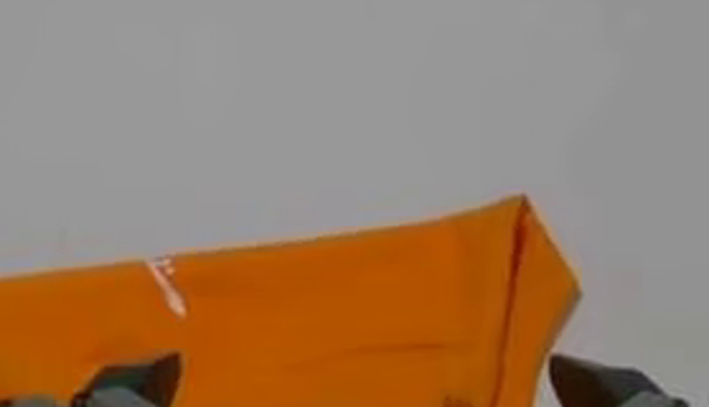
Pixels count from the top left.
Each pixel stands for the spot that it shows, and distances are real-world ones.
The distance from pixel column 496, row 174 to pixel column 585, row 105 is 2.3 inches.
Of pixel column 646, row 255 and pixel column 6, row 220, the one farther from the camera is pixel column 6, row 220.
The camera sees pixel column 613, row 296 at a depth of 13.0 inches.
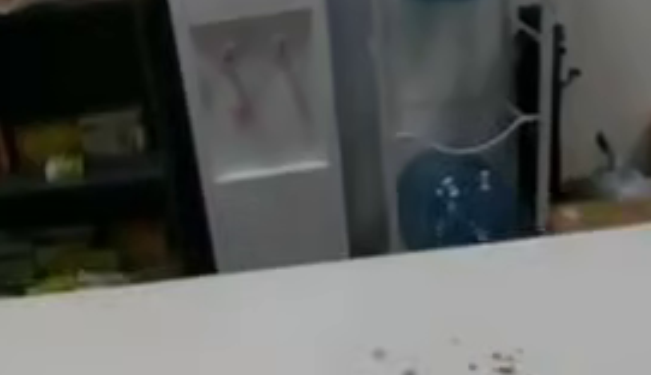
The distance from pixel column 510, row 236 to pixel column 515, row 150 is 8.1 inches.
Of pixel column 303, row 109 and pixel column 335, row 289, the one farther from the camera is pixel column 303, row 109.
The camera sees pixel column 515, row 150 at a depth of 69.4 inches.
